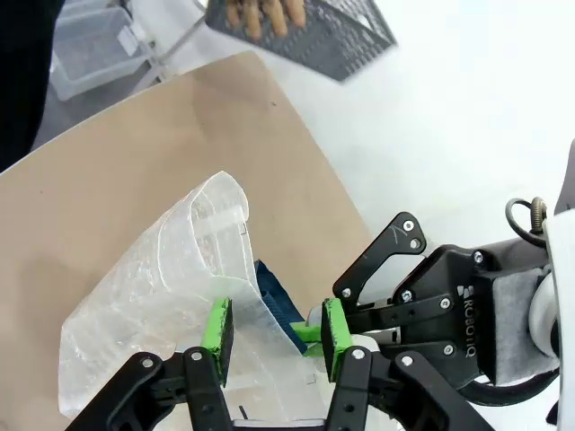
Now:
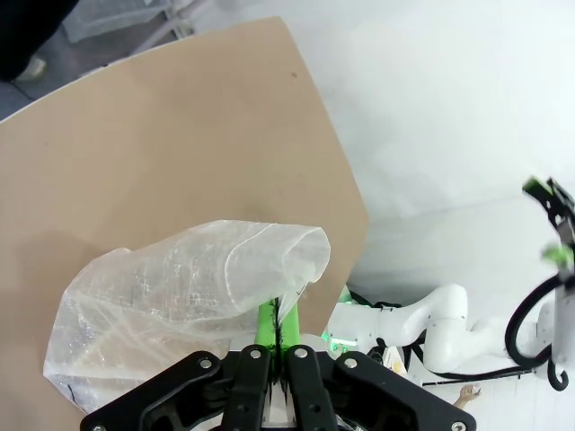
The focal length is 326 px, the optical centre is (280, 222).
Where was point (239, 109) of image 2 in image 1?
[220, 144]
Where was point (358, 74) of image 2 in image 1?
[342, 93]
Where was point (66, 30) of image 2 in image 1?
[56, 89]
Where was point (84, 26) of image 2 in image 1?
[72, 84]
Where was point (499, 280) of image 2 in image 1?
hidden
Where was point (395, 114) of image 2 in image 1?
[384, 126]
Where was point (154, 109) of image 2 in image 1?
[135, 154]
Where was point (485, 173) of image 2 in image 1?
[483, 169]
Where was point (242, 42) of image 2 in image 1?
[214, 80]
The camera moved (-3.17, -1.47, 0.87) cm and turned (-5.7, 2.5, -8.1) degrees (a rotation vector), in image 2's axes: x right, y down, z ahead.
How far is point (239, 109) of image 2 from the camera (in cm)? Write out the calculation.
Same point in image 1: (220, 144)
Lens distortion: small
Corrected for the turn = (220, 144) rotated by (5.7, -2.5, 8.1) degrees = (218, 99)
Disparity in x = 218 - 239 = -21 px
Pixels from centre = 218 - 280 = -62 px
Depth = (focal length * move right - pixels from centre * move ahead) / disparity = (326 * (-3.17) - (-62) * 0.87) / (-21) = (-1033.42 - (-53.94)) / (-21) = -979.48 / (-21) = 46.6 cm
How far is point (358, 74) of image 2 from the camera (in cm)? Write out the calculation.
Same point in image 1: (342, 93)
Lens distortion: too large to triangulate
Depth ≈ 110.8 cm
